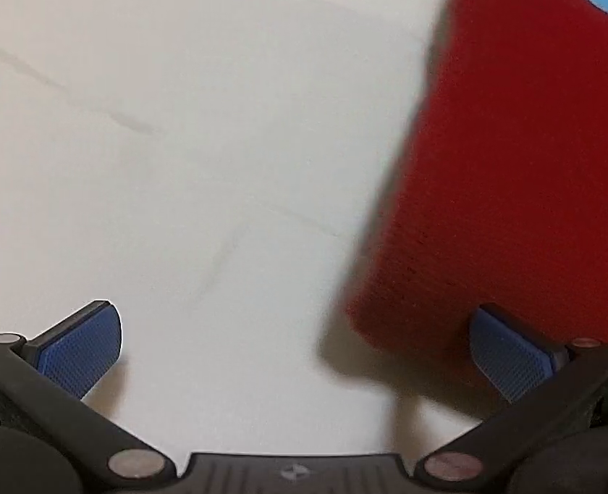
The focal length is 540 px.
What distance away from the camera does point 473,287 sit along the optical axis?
0.167m

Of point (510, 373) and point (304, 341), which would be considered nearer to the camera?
point (510, 373)

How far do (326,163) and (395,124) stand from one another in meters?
0.046

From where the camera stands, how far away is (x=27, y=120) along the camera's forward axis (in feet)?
0.791

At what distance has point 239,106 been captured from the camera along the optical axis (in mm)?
261

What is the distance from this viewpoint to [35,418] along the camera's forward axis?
7.2cm

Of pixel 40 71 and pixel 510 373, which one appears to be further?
pixel 40 71

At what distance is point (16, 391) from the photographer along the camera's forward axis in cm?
7.8

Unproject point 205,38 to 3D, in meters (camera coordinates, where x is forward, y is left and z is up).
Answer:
(0.279, 0.055, 0.113)

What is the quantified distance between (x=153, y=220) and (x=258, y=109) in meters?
0.079

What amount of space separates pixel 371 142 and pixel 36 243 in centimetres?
16.5

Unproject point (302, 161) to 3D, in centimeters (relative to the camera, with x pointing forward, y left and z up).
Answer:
(25.2, 0.1, 4.0)

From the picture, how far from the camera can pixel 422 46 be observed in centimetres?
30.0

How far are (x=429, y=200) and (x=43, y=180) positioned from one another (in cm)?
17.0

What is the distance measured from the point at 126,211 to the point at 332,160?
99mm

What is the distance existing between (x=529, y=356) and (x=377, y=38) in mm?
237

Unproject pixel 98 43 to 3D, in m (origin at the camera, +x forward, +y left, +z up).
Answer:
(0.268, 0.114, 0.109)

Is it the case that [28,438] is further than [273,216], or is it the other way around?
[273,216]

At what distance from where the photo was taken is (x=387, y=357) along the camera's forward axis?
216mm

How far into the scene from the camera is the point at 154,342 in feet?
0.672

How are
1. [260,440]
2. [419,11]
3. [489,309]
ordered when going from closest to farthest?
[489,309] → [260,440] → [419,11]

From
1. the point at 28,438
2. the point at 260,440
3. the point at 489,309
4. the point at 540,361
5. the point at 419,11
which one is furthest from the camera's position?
the point at 419,11

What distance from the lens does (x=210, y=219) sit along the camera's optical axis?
23.2 cm
